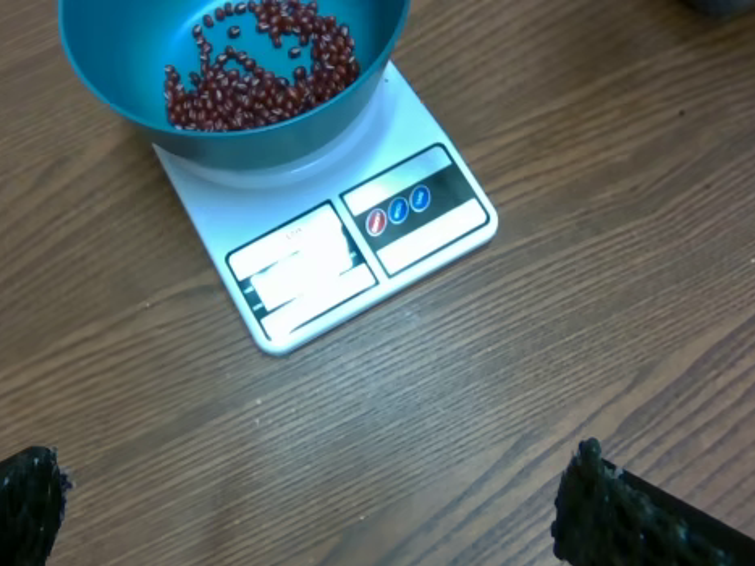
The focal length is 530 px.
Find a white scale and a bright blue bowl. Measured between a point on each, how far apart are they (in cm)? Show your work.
White scale: at (328, 227), depth ≈ 29.3 cm
Bright blue bowl: at (125, 34), depth ≈ 28.5 cm
Difference in the image plane ≈ 15.3 cm
Depth difference = 29.3 − 28.5 = 0.8 cm
Total distance = √(difference in the image plane² + depth difference²) = √(15.3² + 0.8²) = 15.3 cm
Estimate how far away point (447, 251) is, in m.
0.291
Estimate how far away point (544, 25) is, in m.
0.349
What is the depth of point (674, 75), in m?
0.331
